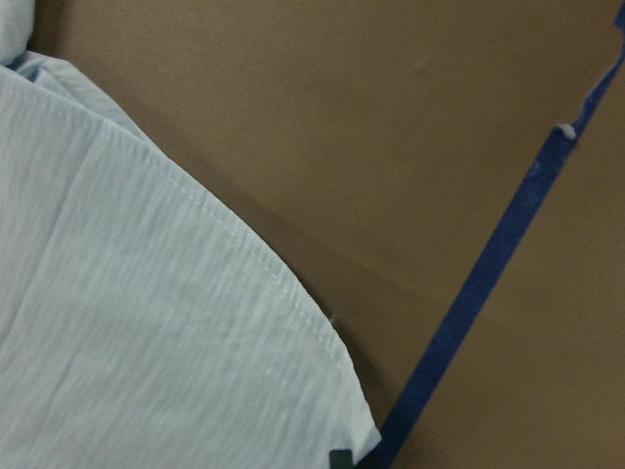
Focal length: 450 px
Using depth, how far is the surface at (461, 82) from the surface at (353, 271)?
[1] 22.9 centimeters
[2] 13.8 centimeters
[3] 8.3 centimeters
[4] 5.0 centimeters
3
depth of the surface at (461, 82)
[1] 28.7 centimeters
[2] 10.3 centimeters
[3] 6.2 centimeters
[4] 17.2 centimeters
4
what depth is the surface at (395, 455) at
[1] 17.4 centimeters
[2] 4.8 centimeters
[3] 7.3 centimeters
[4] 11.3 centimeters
1
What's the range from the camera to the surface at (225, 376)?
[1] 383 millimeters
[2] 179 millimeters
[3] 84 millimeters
2
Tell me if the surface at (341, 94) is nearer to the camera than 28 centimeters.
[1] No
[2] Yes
2
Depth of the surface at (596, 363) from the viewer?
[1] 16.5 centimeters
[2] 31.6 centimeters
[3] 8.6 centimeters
1
